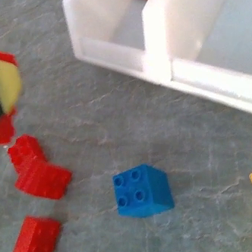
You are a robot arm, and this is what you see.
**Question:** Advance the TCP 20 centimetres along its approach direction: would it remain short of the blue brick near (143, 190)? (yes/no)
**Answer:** no

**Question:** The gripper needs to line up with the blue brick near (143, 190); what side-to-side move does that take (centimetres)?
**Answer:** right: 0.8

